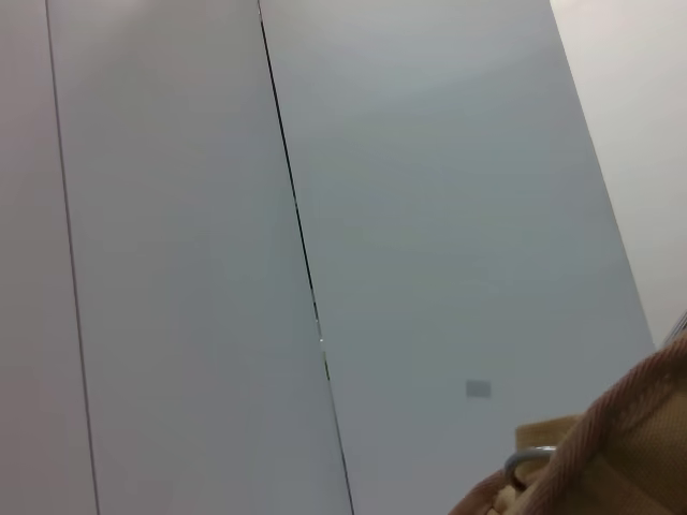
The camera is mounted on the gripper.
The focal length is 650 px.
does point (89, 398) exceed 200 millimeters in distance from the camera
A: Yes
B: No
=> A: Yes
What is the distance between the camera and point (161, 483)?
A: 1008 millimeters
B: 591 millimeters
=> B: 591 millimeters
Quick one: depth of point (39, 92)?
A: 594 millimeters
B: 1224 millimeters
C: 2524 millimeters
D: 288 millimeters
=> A: 594 millimeters
Give the 3D distance separating point (664, 72) and point (161, 483).
A: 2091 millimeters
B: 313 millimeters
C: 1110 millimeters
D: 589 millimeters
=> C: 1110 millimeters
For this image, determine the depth of point (551, 400).
A: 417 millimeters
B: 120 millimeters
C: 779 millimeters
D: 224 millimeters
=> C: 779 millimeters
